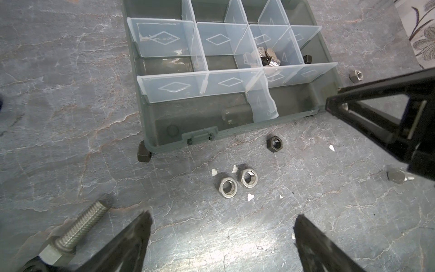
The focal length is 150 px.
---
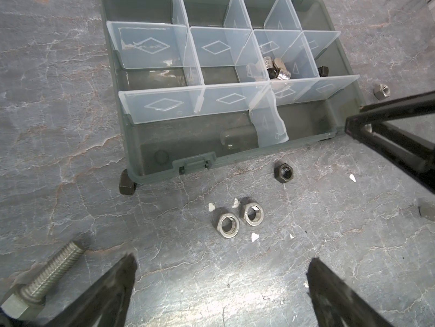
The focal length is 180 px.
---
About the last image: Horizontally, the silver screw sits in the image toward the left.
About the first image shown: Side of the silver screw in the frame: left.
